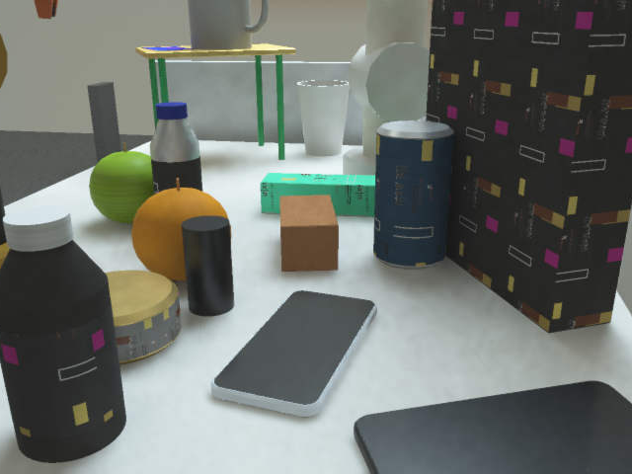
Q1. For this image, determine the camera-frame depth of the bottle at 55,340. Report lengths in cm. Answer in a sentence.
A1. From the lens, the bottle at 55,340 is about 29.3 cm away.

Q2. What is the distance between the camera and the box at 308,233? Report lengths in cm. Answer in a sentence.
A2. Seen from the camera, the box at 308,233 lies at a depth of 53.2 cm.

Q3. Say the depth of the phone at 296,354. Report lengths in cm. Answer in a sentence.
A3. From the viewpoint of this photo, the phone at 296,354 is 39.7 cm away.

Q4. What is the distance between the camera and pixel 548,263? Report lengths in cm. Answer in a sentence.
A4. Seen from the camera, pixel 548,263 lies at a depth of 42.7 cm.

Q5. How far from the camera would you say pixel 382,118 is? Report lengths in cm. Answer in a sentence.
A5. The depth of pixel 382,118 is 75.4 cm.

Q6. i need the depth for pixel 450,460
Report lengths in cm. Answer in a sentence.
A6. Seen from the camera, pixel 450,460 lies at a depth of 30.2 cm.

